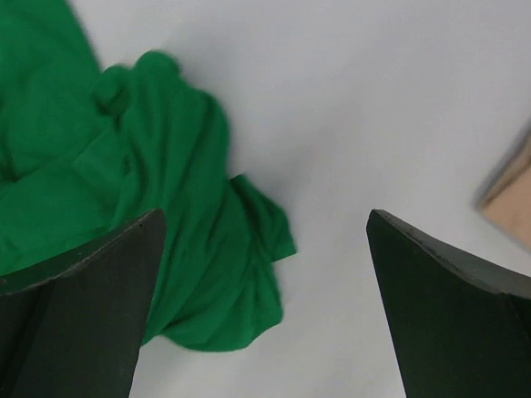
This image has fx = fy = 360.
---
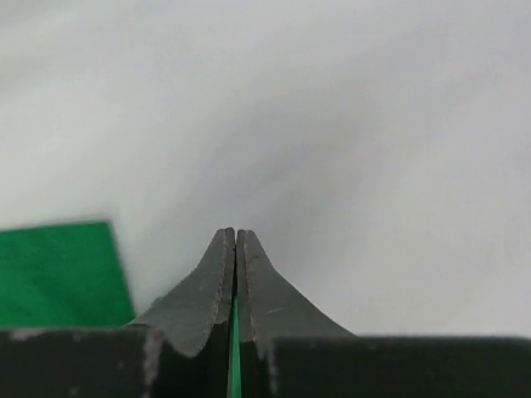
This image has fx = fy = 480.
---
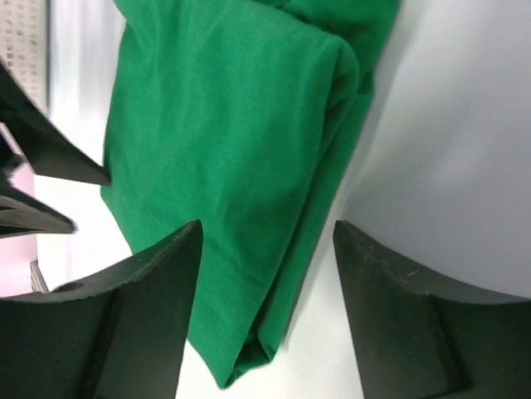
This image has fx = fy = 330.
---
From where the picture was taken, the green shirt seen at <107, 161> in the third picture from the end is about 11in away.
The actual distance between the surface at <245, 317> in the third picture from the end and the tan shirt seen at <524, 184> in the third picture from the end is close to 11in.
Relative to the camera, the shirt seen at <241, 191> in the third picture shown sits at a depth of 6in.
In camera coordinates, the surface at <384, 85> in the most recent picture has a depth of 5in.
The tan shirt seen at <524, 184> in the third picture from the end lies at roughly 13in from the camera.
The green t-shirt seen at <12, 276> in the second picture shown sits 10in from the camera.
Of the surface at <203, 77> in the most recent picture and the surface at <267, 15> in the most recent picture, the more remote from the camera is the surface at <203, 77> in the most recent picture.
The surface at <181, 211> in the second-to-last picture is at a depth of 12in.
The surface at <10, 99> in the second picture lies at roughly 11in from the camera.
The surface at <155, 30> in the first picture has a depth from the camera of 13in.
